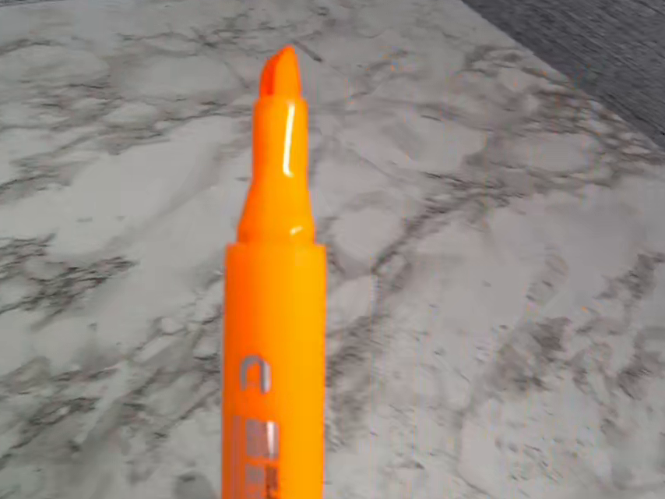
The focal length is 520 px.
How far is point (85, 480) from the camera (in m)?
0.250
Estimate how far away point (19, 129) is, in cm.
39.2
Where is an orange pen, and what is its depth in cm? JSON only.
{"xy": [275, 373], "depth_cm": 7.3}
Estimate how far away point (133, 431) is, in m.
0.269
